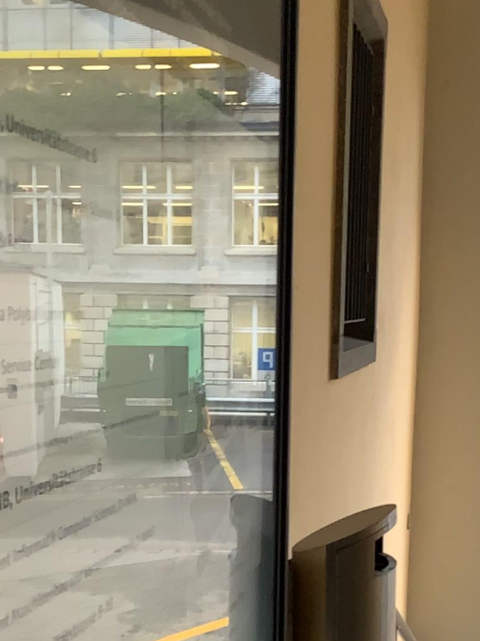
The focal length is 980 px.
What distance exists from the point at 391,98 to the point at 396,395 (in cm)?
89

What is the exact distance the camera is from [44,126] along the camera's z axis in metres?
0.74

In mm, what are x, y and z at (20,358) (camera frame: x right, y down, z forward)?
(-154, 27, 701)

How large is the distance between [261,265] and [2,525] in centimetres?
72

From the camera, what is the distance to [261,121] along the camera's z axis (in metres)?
1.30

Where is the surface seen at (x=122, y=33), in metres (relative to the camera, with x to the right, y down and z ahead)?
(-0.10, -0.25, 0.91)

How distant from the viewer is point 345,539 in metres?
1.59

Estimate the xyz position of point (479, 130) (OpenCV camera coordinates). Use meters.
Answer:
(0.96, -0.76, 3.96)

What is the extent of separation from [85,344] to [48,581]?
7.5 inches

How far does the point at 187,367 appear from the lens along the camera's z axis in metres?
1.06

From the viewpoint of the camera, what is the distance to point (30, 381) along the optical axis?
0.72m

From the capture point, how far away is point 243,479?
4.27 feet

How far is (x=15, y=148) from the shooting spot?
0.70 metres

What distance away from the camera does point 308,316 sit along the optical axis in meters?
1.87

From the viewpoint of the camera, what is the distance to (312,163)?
187cm
